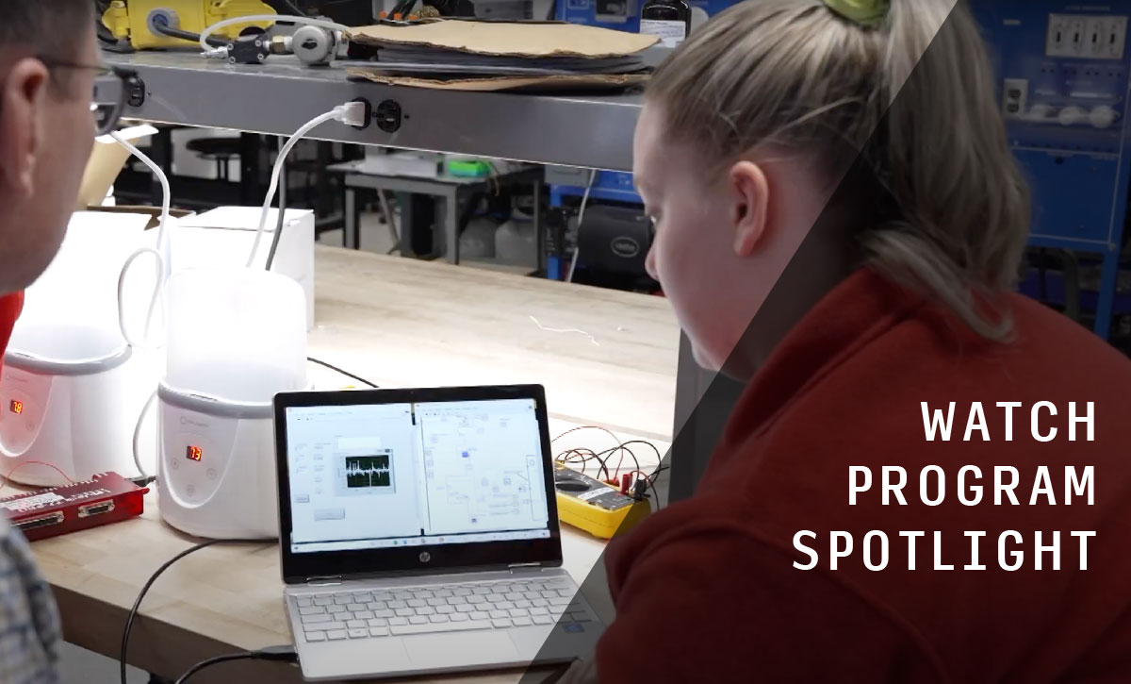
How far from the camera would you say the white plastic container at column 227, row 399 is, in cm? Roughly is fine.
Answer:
202
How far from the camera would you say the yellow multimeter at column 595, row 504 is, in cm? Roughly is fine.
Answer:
210
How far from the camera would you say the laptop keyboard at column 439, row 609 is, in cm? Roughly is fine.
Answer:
189
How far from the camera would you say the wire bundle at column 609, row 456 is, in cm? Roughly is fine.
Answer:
232
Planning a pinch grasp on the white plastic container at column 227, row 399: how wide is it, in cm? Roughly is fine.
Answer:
16
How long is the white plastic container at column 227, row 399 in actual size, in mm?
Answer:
299
